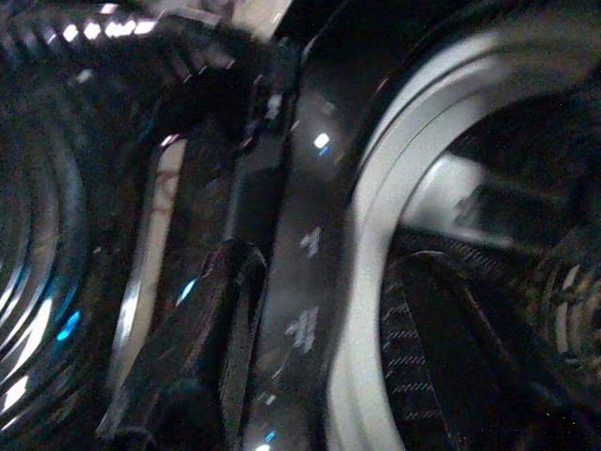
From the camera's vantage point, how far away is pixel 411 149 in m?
0.40

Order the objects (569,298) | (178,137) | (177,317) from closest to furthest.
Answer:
(177,317) < (178,137) < (569,298)

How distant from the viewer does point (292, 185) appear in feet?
1.25

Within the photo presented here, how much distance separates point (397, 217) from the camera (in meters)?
0.41

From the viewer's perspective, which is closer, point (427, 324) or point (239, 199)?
point (427, 324)

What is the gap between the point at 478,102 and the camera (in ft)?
1.16

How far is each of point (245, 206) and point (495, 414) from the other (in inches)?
12.14

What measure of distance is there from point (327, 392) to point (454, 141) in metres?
0.29

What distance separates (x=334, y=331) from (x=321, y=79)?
258 mm

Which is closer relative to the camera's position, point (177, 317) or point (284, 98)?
point (177, 317)

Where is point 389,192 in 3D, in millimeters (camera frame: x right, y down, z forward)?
(92, -35, 410)

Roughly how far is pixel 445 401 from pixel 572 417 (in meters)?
0.02

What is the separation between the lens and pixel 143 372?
0.198ft

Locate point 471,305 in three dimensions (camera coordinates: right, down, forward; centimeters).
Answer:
(3.2, 1.5, 7.2)

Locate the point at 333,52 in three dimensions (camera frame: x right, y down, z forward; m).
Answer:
(0.028, -0.162, 0.358)

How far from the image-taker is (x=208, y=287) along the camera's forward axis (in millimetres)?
75

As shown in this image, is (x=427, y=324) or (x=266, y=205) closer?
(x=427, y=324)

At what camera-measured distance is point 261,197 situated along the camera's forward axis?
0.36m

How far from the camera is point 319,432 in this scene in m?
0.40

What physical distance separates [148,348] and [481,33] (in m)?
0.36

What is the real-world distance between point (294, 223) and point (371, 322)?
0.427ft

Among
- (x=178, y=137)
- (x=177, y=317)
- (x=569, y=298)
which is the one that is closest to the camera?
(x=177, y=317)

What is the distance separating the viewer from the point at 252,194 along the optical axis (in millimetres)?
357
